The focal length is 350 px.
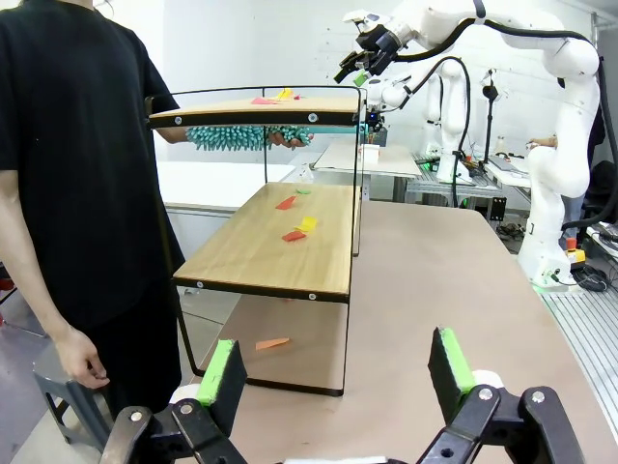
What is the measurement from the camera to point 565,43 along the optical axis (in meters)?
0.563

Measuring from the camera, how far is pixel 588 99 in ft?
2.094

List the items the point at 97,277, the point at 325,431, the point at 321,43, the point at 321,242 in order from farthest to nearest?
1. the point at 321,43
2. the point at 97,277
3. the point at 321,242
4. the point at 325,431

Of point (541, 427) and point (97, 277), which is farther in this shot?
point (97, 277)

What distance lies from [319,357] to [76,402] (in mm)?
999

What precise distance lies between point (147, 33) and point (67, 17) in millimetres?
1464

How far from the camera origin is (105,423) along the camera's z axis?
100.2 centimetres

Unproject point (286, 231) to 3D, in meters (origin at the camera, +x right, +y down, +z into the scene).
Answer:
(-0.043, -0.026, 0.493)

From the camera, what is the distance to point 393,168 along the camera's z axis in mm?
1913

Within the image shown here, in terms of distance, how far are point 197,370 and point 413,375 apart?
30.5 cm

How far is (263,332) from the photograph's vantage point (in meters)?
0.545

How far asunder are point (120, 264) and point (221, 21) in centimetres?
241.7

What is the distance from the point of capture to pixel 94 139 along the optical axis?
46.8 centimetres

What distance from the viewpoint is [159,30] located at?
4.876ft

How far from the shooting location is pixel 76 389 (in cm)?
91.4

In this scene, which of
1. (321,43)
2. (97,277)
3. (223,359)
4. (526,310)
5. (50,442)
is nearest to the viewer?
(223,359)

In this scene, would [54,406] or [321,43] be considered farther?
[321,43]

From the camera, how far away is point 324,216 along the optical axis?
21.78 inches

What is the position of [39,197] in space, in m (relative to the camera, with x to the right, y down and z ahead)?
(-0.419, -0.079, 0.406)

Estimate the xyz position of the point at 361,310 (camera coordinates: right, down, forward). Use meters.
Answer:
(0.079, 0.105, 0.595)

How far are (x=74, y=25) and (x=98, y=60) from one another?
85 millimetres

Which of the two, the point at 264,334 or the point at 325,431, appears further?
the point at 264,334

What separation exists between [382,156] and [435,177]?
1.280 feet
